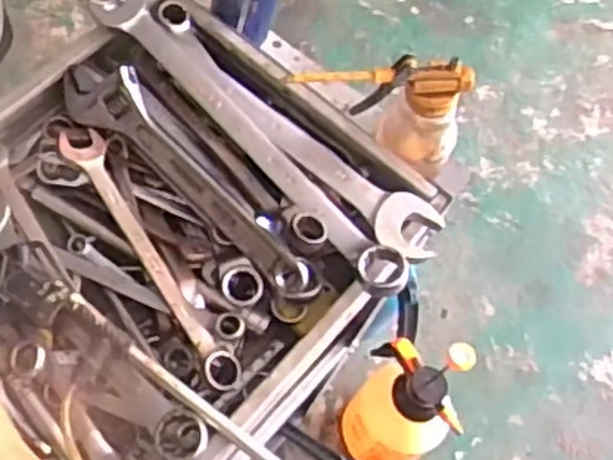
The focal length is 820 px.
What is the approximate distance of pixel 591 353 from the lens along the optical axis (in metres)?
1.465

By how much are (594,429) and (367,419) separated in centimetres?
41.8

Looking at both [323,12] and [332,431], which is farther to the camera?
[323,12]

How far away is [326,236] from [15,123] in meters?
0.294

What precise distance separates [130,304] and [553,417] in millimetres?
965

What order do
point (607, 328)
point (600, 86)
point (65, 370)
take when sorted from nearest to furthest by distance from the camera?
point (65, 370)
point (607, 328)
point (600, 86)

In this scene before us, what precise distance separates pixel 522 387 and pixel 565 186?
36.4 cm

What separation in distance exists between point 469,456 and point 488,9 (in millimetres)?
844

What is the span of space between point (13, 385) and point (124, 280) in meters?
0.118

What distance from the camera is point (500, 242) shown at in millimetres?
1502

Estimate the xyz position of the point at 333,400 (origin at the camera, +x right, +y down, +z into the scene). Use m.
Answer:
(0.041, 0.276, 1.377)

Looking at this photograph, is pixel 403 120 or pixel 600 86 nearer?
pixel 403 120

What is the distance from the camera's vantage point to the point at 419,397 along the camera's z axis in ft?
3.785

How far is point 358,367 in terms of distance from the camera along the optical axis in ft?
4.489

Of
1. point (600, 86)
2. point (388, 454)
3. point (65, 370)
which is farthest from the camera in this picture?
point (600, 86)

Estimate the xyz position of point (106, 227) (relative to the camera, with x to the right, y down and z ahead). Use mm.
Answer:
(-166, -2, 669)

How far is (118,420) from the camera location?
599 mm

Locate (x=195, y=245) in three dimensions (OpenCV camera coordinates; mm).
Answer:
(-91, 13, 666)

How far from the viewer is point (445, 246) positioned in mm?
1502

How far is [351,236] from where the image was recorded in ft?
2.114

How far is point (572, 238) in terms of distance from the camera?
1494 millimetres

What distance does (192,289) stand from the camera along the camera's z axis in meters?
0.663

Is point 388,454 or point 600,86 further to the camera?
point 600,86
